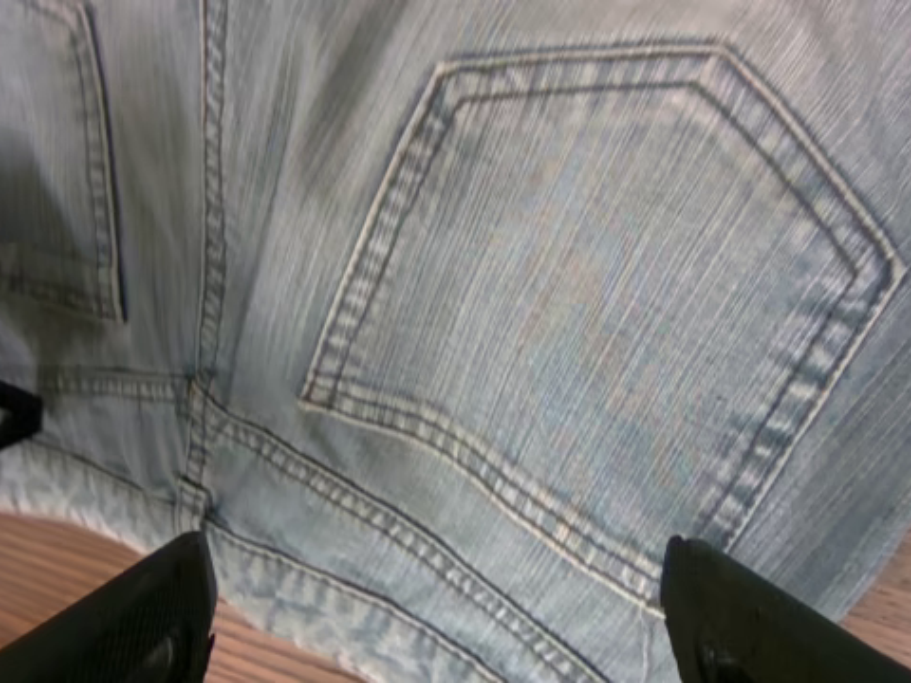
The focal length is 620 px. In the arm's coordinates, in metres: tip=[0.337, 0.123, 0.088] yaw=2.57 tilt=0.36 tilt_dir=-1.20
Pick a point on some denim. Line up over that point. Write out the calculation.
Denim: pixel (481, 291)
Going straight down, the gripper lands at: (547, 386)
Error right in the picture ≈ -0.021 m
Error up in the picture ≈ 0.028 m
Picture right, in the arm's axes = (cos(yaw), sin(yaw)) = (cos(2.57), sin(2.57)) = (-0.841, 0.541)
Picture up, in the arm's axes = (-sin(yaw), cos(yaw)) = (-0.541, -0.841)
Move = error right · picture right + error up · picture up = -0.021 · (-0.841, 0.541) + 0.028 · (-0.541, -0.841) = (0.003, -0.035) m
Goal = tip + move = (0.337, 0.123) + (0.003, -0.035) = (0.340, 0.088) m
Distance to move = √(0.003² + (-0.035)²) = 0.035 m
Lined up to begin with (within 0.02 m)? 0.035 ≥ 0.02, so no
